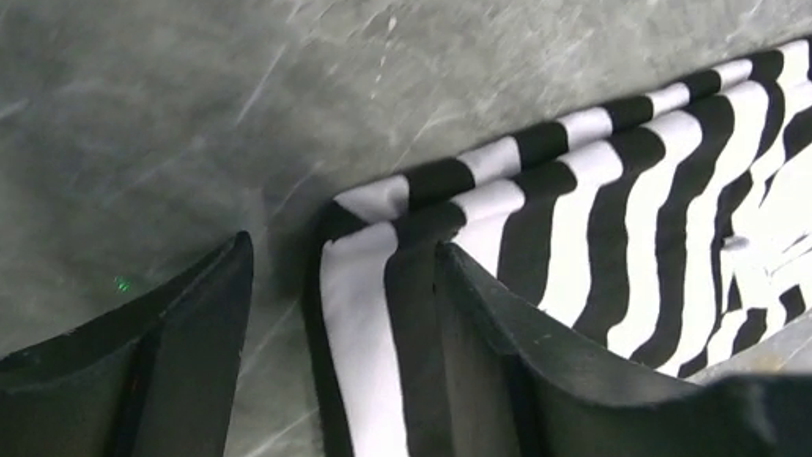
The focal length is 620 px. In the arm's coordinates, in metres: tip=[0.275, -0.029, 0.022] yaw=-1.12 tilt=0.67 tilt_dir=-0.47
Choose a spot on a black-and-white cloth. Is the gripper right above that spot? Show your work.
Black-and-white cloth: at (674, 221)
Where the gripper would land: (337, 247)
Offset right in the image ≈ 0.144 m
Offset up in the image ≈ -0.038 m (measured in the arm's xy plane; from this camera angle, the point appears above the landing spot)
Image right, in the arm's axes = (cos(yaw), sin(yaw)) = (cos(-1.12), sin(-1.12)) = (0.436, -0.900)
Image up, in the arm's axes = (-sin(yaw), cos(yaw)) = (0.900, 0.436)
Move = offset right × image right + offset up × image up = 0.144 × (0.436, -0.900) + (-0.038) × (0.900, 0.436) = (0.029, -0.146) m
Target = tip + move = (0.275, -0.029) + (0.029, -0.146) = (0.304, -0.175) m
Distance to move = √(0.029² + (-0.146)²) = 0.149 m
Lined up (within 0.02 m)? 0.149 ≥ 0.02, so no
